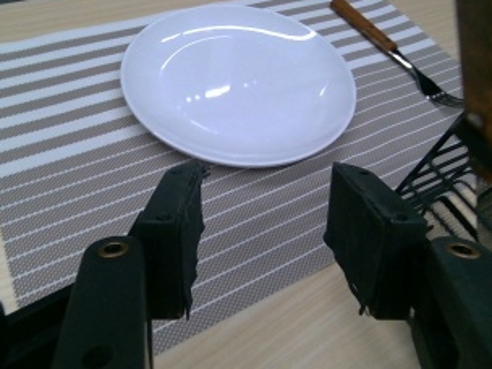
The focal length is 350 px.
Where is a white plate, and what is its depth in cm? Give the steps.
Pixel: (238, 81)
Endpoints: (121, 67), (353, 105)
Size in pixels = √((353 - 121)² + (105 - 67)²) = 235 px
Actual size ≈ 19.7 cm
Distance from the camera = focal length · actual size / size in pixels = 350 · 19.7 / 235 = 29.3 cm
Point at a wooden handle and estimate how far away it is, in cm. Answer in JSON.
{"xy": [343, 8], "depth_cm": 39.8}
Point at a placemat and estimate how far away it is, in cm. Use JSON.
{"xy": [76, 162], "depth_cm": 25.6}
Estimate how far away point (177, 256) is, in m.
0.076
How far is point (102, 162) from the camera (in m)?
0.259
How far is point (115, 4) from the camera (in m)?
0.372
